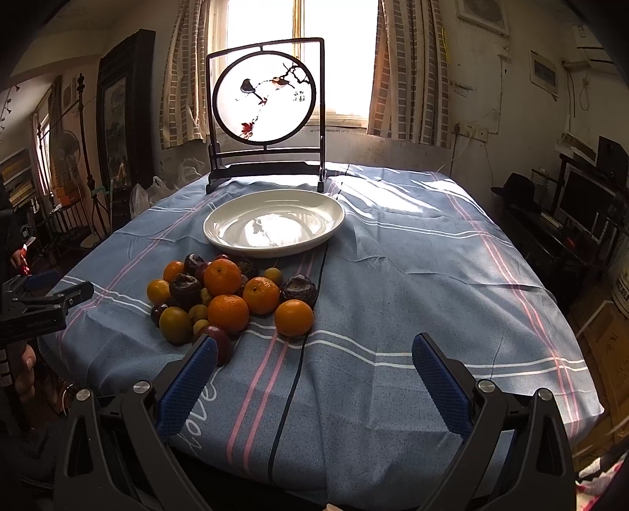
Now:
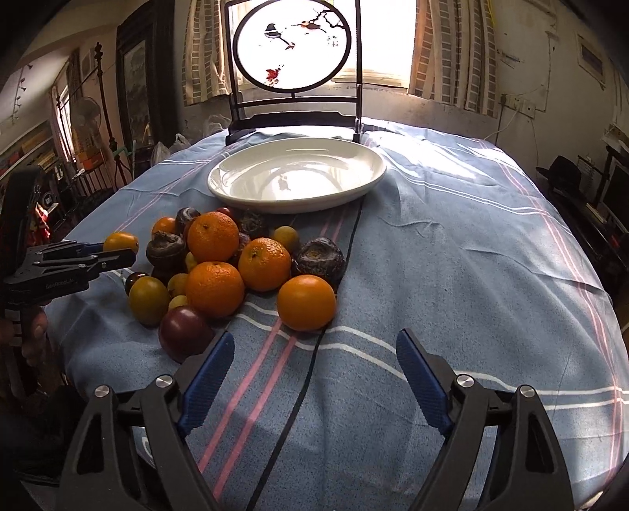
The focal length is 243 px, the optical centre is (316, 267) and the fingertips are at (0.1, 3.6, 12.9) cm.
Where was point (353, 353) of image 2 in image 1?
[327, 344]
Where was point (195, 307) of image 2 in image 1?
[220, 325]
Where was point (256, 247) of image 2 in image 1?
[255, 283]
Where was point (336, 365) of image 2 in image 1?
[318, 352]
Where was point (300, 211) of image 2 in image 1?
[281, 255]
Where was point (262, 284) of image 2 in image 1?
[262, 308]
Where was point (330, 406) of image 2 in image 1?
[317, 375]
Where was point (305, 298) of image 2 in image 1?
[293, 313]
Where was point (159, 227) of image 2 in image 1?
[170, 269]
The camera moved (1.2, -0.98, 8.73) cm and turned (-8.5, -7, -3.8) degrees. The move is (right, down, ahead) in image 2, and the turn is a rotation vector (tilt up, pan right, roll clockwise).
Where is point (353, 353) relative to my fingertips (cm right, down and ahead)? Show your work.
Match in image 1: (327, 344)
Lens distortion: small
Corrected for the turn = (327, 344) rotated by (8.5, 7, 3.8) degrees = (352, 308)
Shift in y = 308 - 353 = -45 px
Pixels from centre = 308 - 267 = 41 px
Depth = (focal length * move down - pixels from centre * move ahead) / shift = (243 * (-0.98) - 41 * 8.73) / (-45) = (-238.14 - 357.93) / (-45) = -596.07 / (-45) = 13.2 cm
Right of the camera: about 2.1 cm
Down from the camera: about 4.9 cm
From the fingertips = (right, down, depth) - fingertips = (2.1, 4.9, 13.2) - (0.1, 3.6, 12.9) = (2.0, 1.3, 0.3) cm
If I closed now, would that point be between the fingertips? maybe
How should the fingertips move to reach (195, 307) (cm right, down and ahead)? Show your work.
Match in image 1: (220, 325)
Lens distortion: large, but it has little effect on this depth
Corrected for the turn = (220, 325) rotated by (8.5, 7, 3.8) degrees = (252, 281)
Shift in x = 252 - 195 = 57 px
Pixels from centre = 252 - 316 = -64 px
Depth = (focal length * move right - pixels from centre * move ahead) / shift = (243 * 1.2 - (-64) * 8.73) / 57 = (291.6 - (-558.72)) / 57 = 850.32 / 57 = 14.9 cm
Right of the camera: about -8.2 cm
Down from the camera: about 2.7 cm
From the fingertips = (right, down, depth) - fingertips = (-8.2, 2.7, 14.9) - (0.1, 3.6, 12.9) = (-8.3, -0.9, 2.0) cm
If I closed now, would that point be between the fingertips? no
